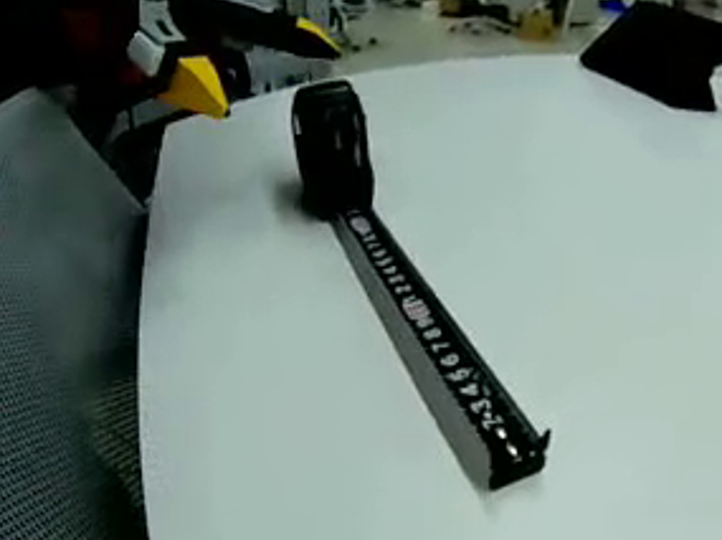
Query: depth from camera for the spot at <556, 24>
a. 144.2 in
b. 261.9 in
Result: a
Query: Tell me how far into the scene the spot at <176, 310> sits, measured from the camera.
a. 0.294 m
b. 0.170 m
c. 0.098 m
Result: a
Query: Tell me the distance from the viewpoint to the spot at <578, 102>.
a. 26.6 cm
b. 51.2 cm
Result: b
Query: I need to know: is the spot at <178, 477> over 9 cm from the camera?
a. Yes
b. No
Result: a
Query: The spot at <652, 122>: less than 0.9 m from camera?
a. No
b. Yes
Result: b
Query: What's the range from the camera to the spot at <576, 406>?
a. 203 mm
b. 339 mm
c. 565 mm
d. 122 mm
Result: a
